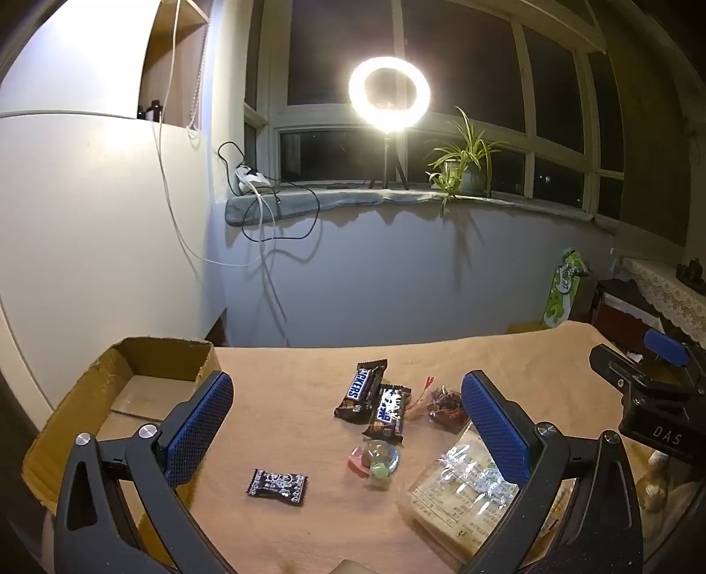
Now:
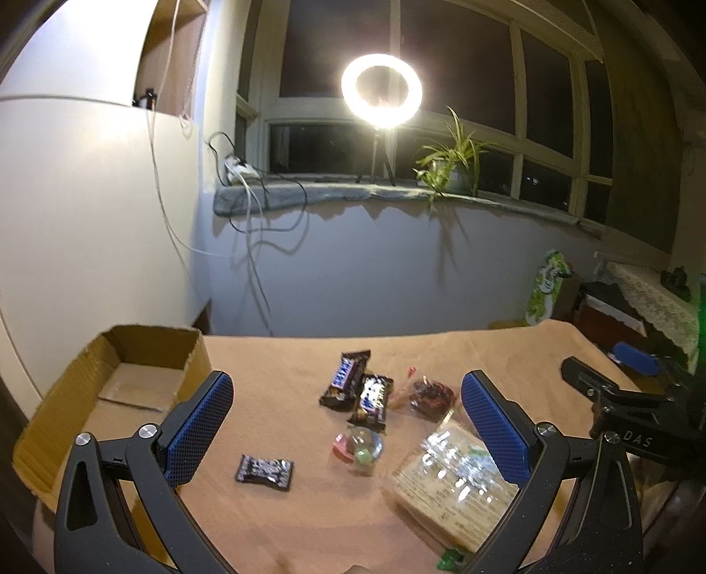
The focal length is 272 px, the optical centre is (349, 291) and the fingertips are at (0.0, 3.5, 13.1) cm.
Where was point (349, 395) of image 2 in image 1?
[365, 407]
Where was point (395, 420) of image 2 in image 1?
[413, 432]
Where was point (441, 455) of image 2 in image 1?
[459, 470]
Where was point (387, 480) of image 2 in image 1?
[403, 495]
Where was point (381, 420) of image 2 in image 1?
[398, 432]
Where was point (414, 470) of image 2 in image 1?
[432, 486]
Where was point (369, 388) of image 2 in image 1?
[386, 399]
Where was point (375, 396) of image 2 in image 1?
[392, 407]
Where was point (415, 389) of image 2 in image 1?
[433, 399]
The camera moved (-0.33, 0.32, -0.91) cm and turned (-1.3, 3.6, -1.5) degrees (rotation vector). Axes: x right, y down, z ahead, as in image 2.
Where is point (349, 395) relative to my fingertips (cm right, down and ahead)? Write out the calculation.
Match in image 1: (365, 407)
Lens distortion: small
Corrected for the turn = (365, 407) rotated by (1.3, -3.6, 1.5) degrees = (345, 400)
Disparity in y = 400 - 395 = 5 px, too small to triangulate
Depth ~ 27.0 cm
Right of the camera ~ 0.1 cm
Down from the camera ~ 10.9 cm
Offset = (right, down, depth) - fingertips = (0.1, 10.9, 27.0) - (0.0, 3.5, 13.1) = (0.1, 7.4, 13.9) cm
Is that point where the fingertips would close? no
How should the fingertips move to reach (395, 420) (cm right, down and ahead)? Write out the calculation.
Match in image 1: (413, 432)
Lens distortion: too large to triangulate
Depth ~ 25.9 cm
Right of the camera ~ 4.9 cm
Down from the camera ~ 13.4 cm
Offset = (right, down, depth) - fingertips = (4.9, 13.4, 25.9) - (0.0, 3.5, 13.1) = (4.9, 9.9, 12.8) cm
Is that point where the fingertips would close? no
